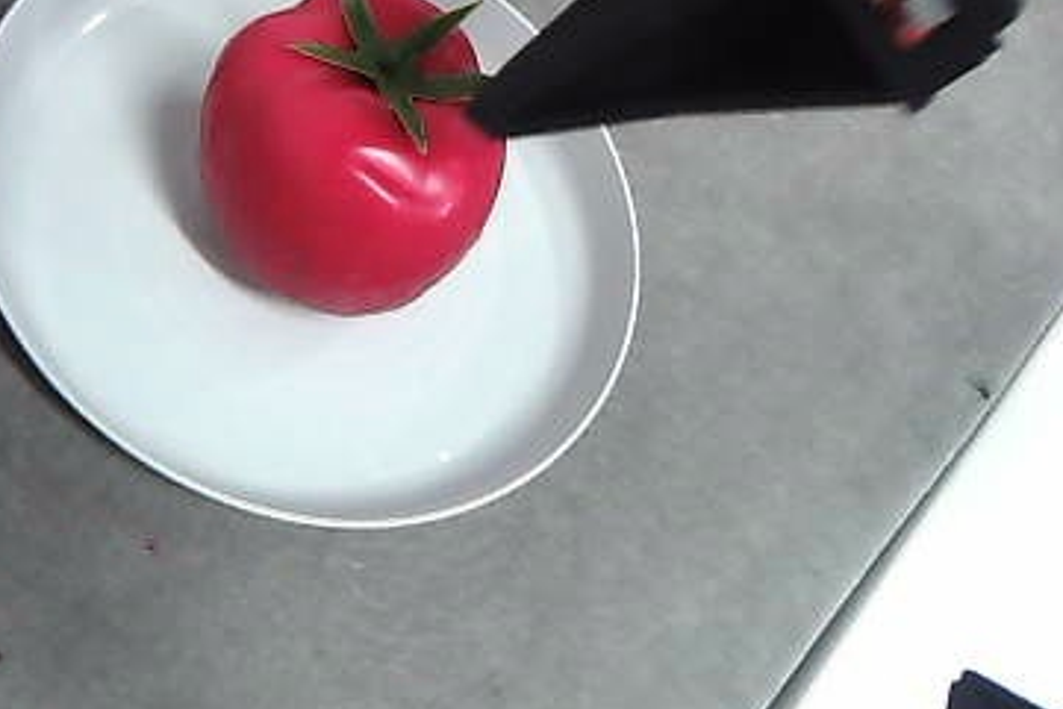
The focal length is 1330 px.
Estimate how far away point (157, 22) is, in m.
0.375
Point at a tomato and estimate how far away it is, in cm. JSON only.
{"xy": [334, 172], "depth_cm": 31.2}
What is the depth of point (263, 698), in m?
0.324
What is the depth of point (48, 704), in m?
0.305
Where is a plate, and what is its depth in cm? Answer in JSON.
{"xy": [175, 363], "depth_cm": 34.2}
